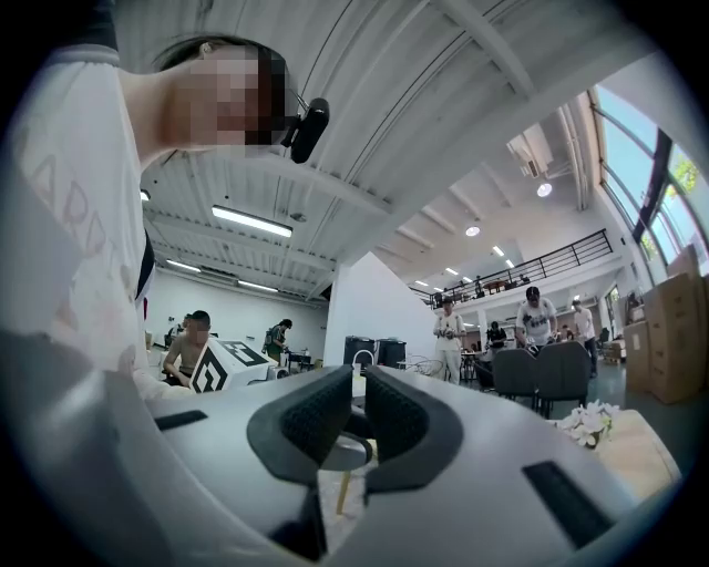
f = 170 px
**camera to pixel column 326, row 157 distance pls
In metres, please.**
1.57 m

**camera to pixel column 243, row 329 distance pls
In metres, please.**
4.75 m

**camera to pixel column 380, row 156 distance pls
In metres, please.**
1.52 m

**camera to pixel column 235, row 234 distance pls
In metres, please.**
2.96 m

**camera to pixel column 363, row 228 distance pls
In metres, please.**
2.58 m

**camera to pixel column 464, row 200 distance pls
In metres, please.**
4.95 m

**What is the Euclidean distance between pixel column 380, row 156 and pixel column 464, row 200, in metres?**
5.17 m

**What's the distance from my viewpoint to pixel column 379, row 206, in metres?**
1.97 m

